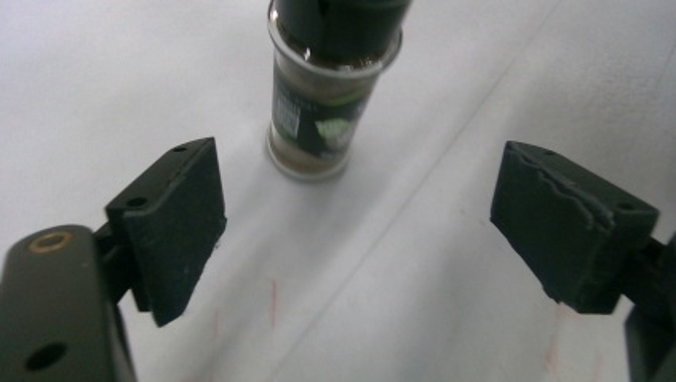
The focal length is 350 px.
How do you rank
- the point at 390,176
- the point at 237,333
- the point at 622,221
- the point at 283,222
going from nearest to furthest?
1. the point at 622,221
2. the point at 237,333
3. the point at 283,222
4. the point at 390,176

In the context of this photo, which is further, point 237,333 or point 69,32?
point 69,32

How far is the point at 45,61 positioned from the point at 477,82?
0.23 m

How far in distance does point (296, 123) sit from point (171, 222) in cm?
6.7

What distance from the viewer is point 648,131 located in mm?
230

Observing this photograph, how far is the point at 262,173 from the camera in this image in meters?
0.17

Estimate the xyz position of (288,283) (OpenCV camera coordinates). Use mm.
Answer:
(-21, 39, 146)

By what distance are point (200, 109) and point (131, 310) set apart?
0.316 feet

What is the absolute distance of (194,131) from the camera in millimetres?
167

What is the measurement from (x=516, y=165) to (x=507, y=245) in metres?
0.10

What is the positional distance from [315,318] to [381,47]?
4.16 inches

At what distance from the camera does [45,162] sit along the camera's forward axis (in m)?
0.15

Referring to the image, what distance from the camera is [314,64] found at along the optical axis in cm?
10.0

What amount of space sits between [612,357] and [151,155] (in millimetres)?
234

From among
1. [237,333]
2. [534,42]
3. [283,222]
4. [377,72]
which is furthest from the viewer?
[534,42]

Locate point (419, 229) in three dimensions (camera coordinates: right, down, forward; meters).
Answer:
(0.039, 0.019, 0.168)

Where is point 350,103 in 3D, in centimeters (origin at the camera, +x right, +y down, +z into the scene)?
(0.4, -2.9, 11.6)

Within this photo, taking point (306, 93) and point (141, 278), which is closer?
point (141, 278)

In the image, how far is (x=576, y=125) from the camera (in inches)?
8.61

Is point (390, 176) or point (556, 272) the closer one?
point (556, 272)

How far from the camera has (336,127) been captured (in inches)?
5.00

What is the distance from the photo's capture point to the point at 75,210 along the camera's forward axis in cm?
14.2

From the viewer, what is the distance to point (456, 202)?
17.8 cm
